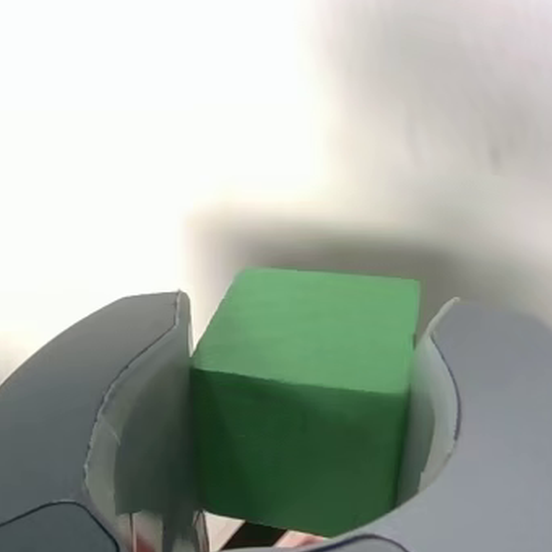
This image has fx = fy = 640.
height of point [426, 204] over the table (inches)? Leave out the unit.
0.0
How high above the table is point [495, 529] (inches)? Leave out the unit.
5.2
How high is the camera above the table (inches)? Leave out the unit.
7.1
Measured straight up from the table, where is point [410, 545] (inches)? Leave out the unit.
5.4
